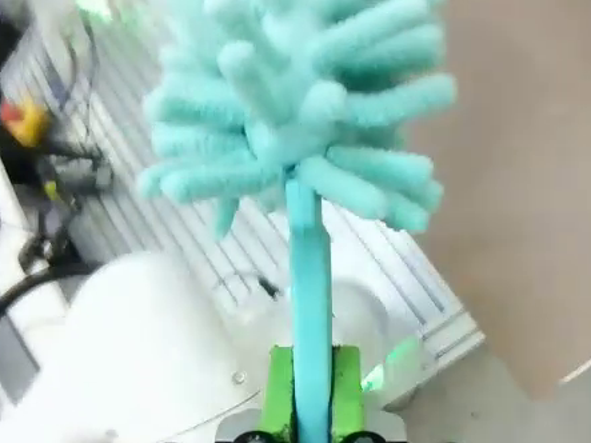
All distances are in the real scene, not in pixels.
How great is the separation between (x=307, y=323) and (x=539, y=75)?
420mm

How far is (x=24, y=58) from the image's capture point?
0.939 meters

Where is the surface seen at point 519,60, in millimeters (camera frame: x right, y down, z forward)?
(220, -163, 425)

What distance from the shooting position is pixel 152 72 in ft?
2.571

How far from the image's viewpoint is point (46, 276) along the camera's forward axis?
0.736 meters

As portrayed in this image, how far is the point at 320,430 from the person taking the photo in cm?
11.5

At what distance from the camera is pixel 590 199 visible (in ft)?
1.298

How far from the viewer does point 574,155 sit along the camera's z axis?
0.402 meters

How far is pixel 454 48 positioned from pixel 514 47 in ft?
0.203

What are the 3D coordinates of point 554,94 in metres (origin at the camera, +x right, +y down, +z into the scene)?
(0.250, -0.128, 0.411)

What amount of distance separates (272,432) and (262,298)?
0.587 meters

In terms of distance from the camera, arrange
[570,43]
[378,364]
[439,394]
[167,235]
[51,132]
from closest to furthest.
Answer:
[570,43] < [378,364] < [167,235] < [51,132] < [439,394]

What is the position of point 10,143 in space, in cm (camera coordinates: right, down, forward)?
(-35.8, -10.5, 52.8)

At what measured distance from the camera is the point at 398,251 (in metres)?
0.604

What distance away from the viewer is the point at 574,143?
0.403 m

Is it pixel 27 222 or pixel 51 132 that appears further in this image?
pixel 51 132

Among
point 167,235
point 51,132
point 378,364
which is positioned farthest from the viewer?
point 51,132

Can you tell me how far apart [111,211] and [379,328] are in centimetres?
51.0

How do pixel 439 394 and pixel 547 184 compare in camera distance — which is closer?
pixel 547 184

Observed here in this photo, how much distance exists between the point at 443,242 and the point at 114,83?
0.661 m

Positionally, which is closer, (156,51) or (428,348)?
(428,348)

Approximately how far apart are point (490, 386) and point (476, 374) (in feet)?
0.175

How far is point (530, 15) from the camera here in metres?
0.419
